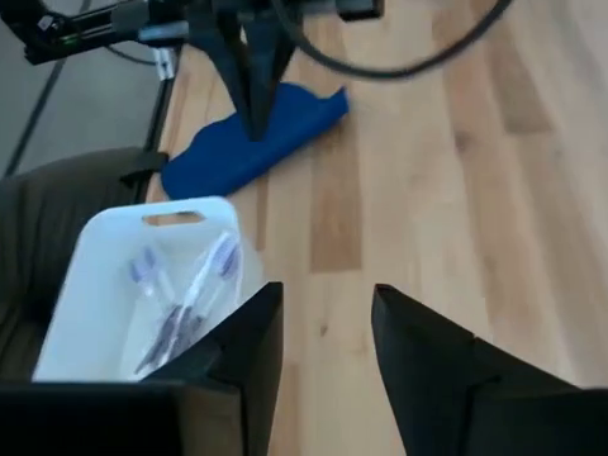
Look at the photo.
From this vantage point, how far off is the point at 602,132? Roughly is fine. 35 centimetres
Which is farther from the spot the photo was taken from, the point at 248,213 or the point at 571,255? The point at 248,213
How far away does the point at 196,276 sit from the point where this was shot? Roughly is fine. 33 centimetres
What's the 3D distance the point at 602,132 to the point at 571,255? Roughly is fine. 12 centimetres
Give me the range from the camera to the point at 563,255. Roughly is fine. 31 centimetres
